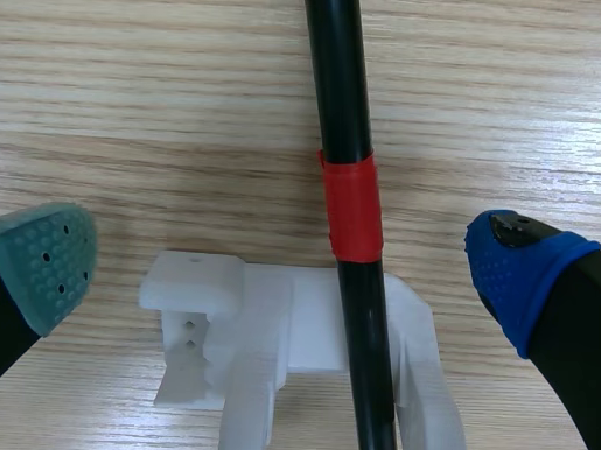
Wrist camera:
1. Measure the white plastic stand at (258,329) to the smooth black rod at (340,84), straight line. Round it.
0.08 m
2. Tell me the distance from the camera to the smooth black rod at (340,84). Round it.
0.09 m
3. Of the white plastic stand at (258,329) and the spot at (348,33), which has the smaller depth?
the spot at (348,33)
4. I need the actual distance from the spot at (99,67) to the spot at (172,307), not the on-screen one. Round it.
0.07 m
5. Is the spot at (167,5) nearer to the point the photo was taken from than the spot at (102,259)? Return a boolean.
true
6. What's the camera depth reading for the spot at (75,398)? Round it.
0.19 m
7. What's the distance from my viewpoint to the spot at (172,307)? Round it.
0.14 m
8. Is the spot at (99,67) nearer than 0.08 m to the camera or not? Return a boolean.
false
